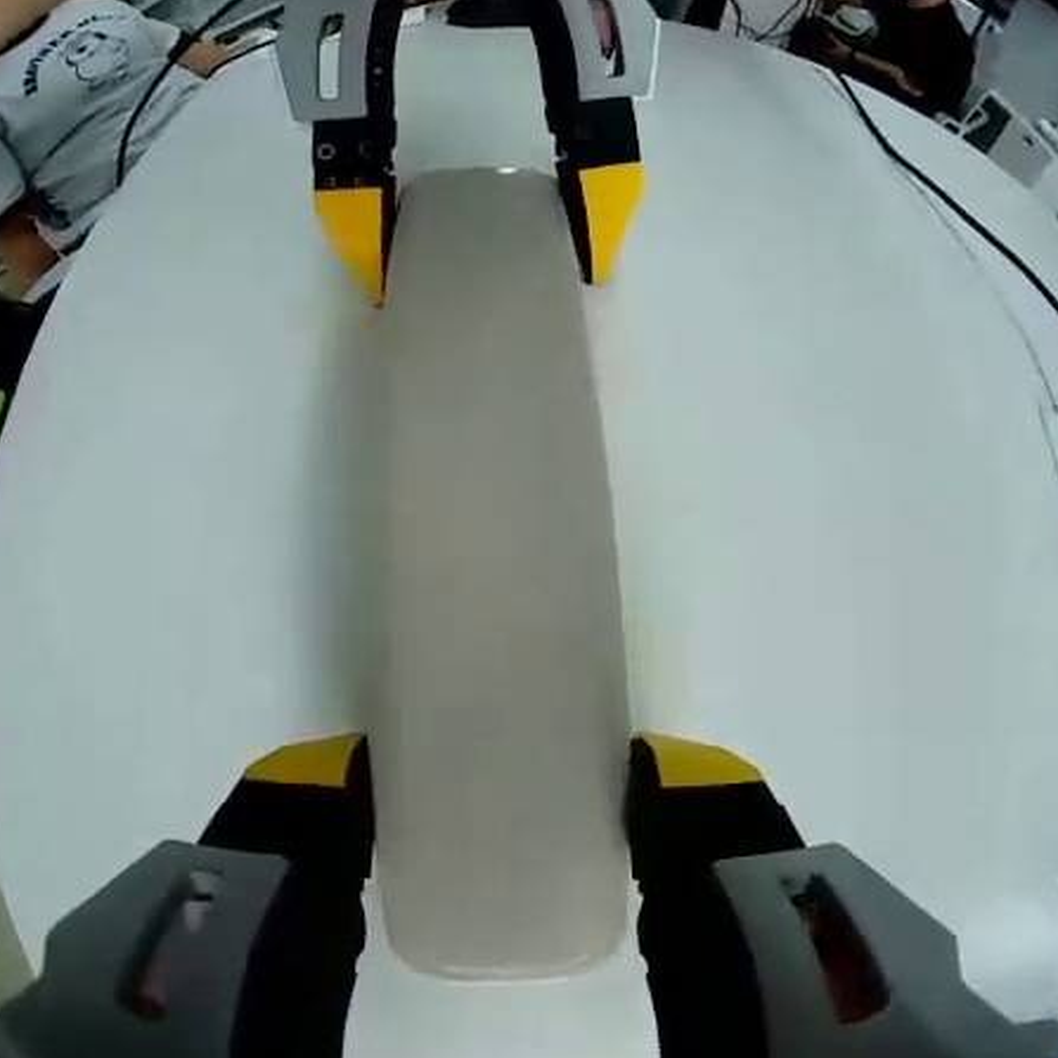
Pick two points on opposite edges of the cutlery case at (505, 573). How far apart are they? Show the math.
Real size ~ 5.1 cm
Opposite edges: (375, 573), (616, 573)
Size in the image = 616 - 375 = 241 px
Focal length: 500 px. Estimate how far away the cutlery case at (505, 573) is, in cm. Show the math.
Depth = focal length * real size / size in the image = 500 * 5.1 / 241 = 10.6 cm
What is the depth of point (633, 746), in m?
0.098
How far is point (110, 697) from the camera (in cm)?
12.0
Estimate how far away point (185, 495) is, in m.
0.140
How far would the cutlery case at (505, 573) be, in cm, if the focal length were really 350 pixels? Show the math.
Depth = focal length * real size / size in the image = 350 * 5.1 / 241 = 7.4 cm
